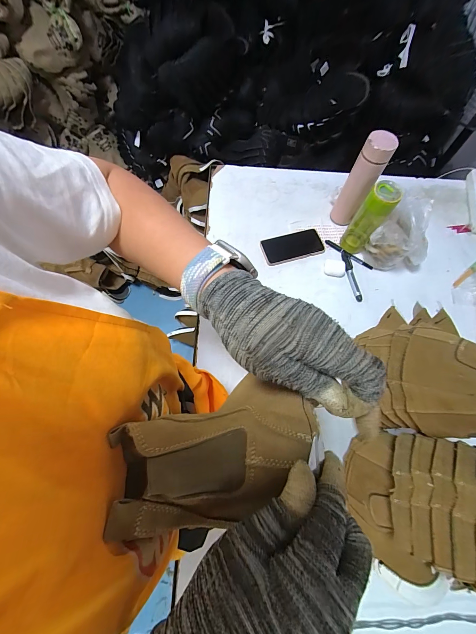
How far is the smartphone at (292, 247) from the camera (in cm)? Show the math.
Opposite edges: (263, 254), (321, 239)
True size across the line of sight ≈ 15.9 cm
Size in pixels = √((321 - 263)² + (254 - 239)²) = 60 px
Focal length ≈ 280 px
Distance from the camera = focal length × true size / size in pixels = 280 × 15.9 / 60 = 74.2 cm
